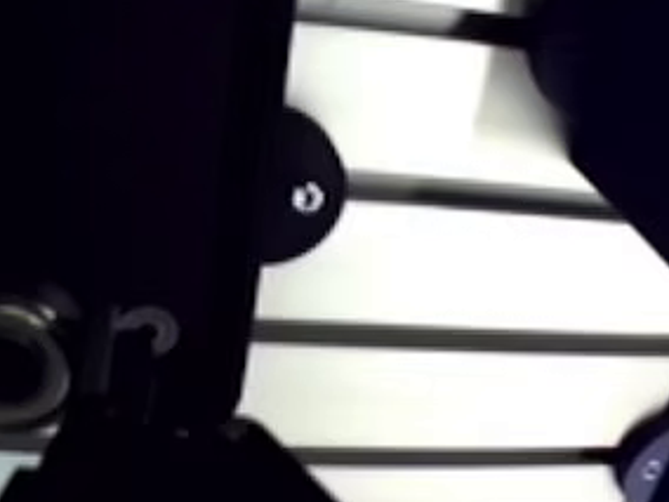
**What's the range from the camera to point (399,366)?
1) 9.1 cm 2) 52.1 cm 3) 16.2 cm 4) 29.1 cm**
4

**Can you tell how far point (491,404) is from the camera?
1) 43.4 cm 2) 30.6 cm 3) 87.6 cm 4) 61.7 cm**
2

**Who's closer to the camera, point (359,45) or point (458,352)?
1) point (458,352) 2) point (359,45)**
2

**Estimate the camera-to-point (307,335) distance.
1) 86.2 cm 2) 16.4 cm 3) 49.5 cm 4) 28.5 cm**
4

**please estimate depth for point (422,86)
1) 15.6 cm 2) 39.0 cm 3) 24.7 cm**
3

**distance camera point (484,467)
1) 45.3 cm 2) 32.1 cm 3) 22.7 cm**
2

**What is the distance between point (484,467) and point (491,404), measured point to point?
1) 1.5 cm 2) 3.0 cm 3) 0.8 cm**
2

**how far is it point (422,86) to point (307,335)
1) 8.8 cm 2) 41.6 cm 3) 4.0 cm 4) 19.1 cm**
1

